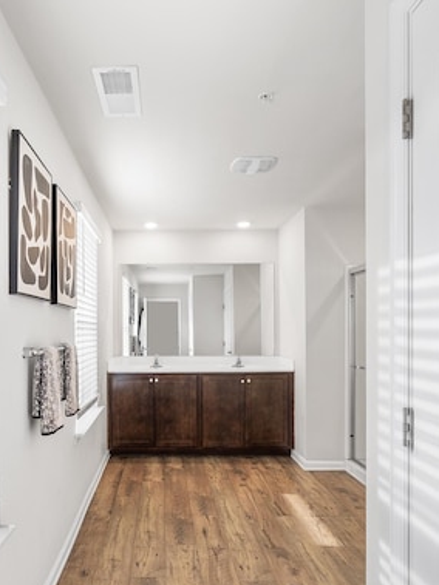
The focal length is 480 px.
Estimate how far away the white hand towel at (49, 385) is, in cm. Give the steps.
Edge pixels: (48, 346), (52, 434)
Actual span ~ 39.2 cm
Apparent span = sqrt((52 - 48)**2 + (434 - 346)**2) = 88 px
Depth = focal length * actual span / apparent span = 480 * 39.2 / 88 = 213.8 cm
